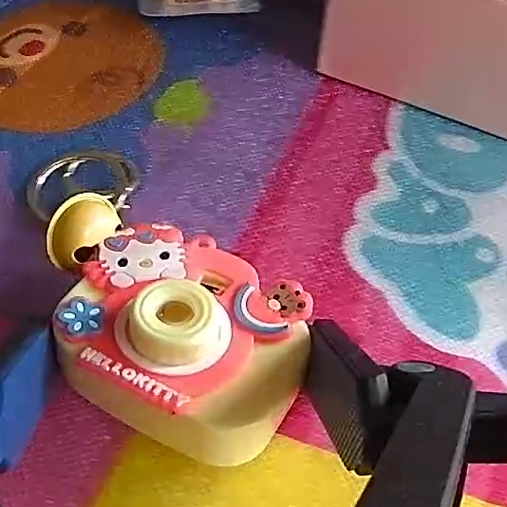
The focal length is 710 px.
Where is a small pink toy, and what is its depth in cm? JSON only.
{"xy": [169, 336], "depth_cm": 12.0}
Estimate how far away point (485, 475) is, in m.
0.144
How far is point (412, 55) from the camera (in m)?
0.236
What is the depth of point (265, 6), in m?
0.300
